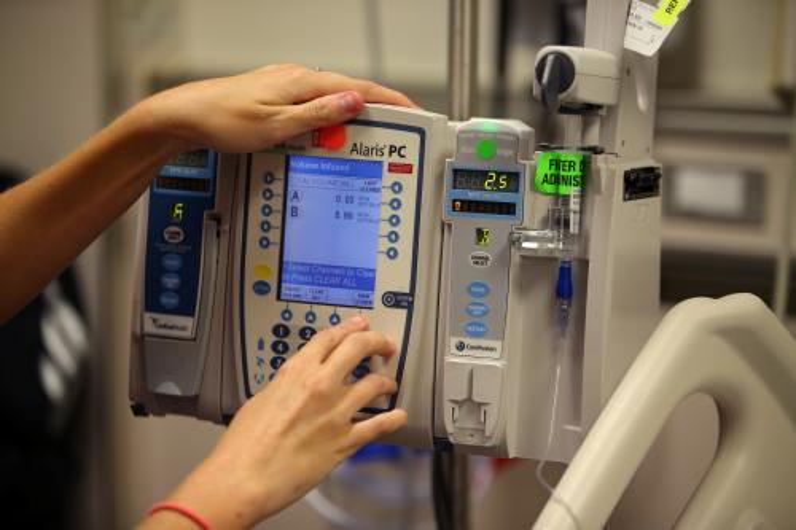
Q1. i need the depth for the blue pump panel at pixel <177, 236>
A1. about 1209 mm

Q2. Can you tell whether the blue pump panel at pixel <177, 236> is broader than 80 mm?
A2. no

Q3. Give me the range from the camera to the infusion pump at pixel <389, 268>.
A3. about 1164 mm

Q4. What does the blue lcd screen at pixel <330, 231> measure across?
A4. about 66 mm

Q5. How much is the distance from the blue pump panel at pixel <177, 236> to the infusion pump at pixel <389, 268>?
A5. about 160 mm

